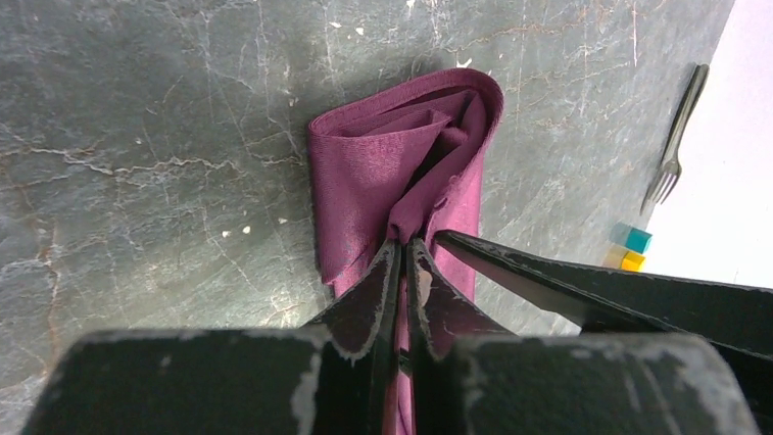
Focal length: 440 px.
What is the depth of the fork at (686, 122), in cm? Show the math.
Physical size: about 19.3 cm
Edges: (656, 202), (708, 65)
Size in pixels = sqrt((708 - 656)^2 + (202 - 65)^2) = 147 px
Depth = focal length * physical size / size in pixels = 440 * 19.3 / 147 = 57.8 cm
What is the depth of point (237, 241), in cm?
14.5
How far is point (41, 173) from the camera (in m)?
0.10
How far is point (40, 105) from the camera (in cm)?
9.5
